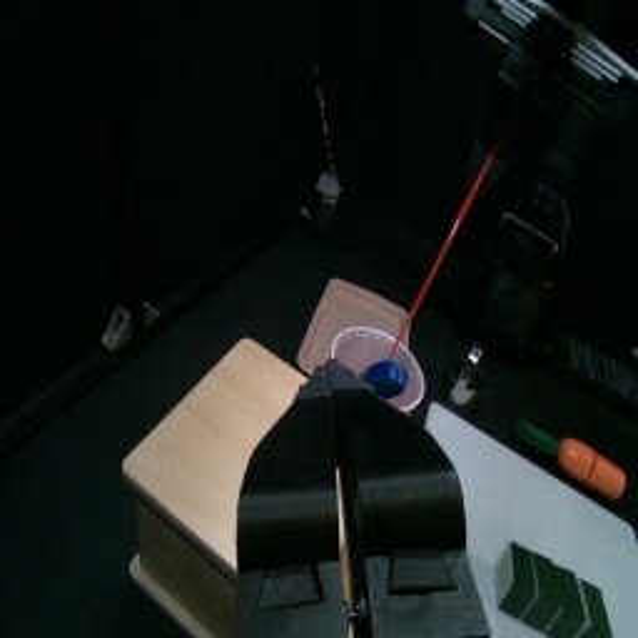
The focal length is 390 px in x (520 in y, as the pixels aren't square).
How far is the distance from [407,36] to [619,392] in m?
0.648

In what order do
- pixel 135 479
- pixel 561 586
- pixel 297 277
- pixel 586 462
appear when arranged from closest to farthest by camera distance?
pixel 135 479 → pixel 561 586 → pixel 586 462 → pixel 297 277

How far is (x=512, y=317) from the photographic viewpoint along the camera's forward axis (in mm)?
642

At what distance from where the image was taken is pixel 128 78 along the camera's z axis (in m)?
0.369

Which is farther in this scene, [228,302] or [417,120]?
[417,120]

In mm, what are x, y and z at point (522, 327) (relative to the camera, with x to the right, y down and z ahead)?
(346, 2, 653)

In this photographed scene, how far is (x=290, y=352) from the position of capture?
544 millimetres

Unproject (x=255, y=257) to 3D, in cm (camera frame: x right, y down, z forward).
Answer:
(-11.2, -8.9, 67.5)

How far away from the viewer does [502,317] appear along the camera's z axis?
648mm

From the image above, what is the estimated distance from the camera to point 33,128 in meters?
0.323

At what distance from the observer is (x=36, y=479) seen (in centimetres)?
35.5

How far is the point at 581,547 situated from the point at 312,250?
533 millimetres

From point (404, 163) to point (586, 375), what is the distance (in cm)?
48.3

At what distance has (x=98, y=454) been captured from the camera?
1.260 feet

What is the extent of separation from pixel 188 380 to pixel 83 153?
214 mm

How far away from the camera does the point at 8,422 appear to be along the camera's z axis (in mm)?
376

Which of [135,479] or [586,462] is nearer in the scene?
[135,479]
